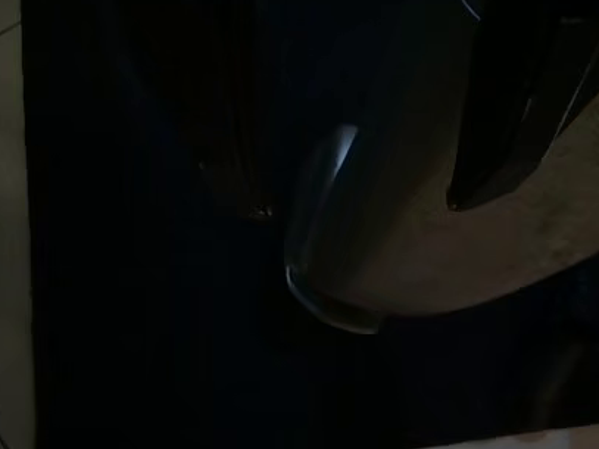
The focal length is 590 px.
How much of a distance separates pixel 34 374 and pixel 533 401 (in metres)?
0.523

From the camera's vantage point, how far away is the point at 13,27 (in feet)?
2.301

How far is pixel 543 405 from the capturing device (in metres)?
0.597

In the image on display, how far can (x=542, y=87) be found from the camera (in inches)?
2.92

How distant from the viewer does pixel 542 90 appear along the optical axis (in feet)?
0.245

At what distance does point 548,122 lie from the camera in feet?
0.263

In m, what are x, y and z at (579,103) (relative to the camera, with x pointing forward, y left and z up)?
(0.079, -0.037, 0.016)

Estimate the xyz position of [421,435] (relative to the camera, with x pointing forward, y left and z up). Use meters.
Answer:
(0.591, -0.128, -0.220)

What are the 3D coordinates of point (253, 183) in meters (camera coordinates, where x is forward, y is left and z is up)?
(0.096, 0.007, 0.006)

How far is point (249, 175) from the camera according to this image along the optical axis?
0.092 m

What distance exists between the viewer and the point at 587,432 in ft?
1.931

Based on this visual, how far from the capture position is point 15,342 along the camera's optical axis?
0.589 meters

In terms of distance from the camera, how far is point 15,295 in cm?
60.4
